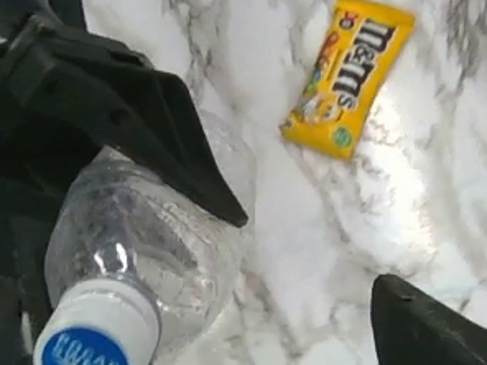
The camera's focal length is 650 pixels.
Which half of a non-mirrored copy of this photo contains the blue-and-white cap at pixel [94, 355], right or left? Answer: left
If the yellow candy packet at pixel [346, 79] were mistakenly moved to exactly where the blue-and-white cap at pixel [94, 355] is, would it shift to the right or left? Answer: left
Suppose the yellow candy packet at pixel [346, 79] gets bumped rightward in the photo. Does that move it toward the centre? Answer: no
